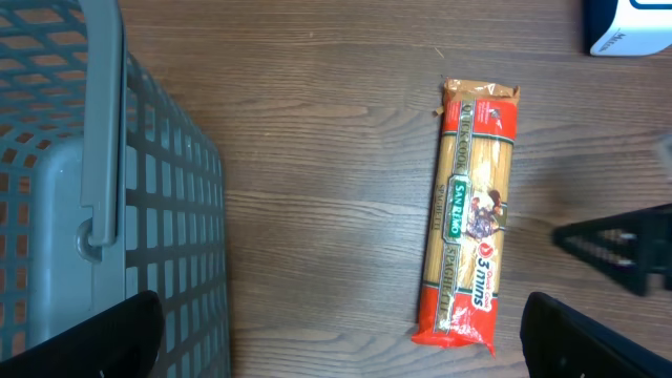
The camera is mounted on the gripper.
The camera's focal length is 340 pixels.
### Robot, how far forward along the tool axis is the grey basket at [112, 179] from your fingertips, in centimeters? Number only.
8.0

### Before approaching the grey basket, how far must I move horizontally and vertically to be lined up, in centimeters?
left by 11.0, then up by 0.4

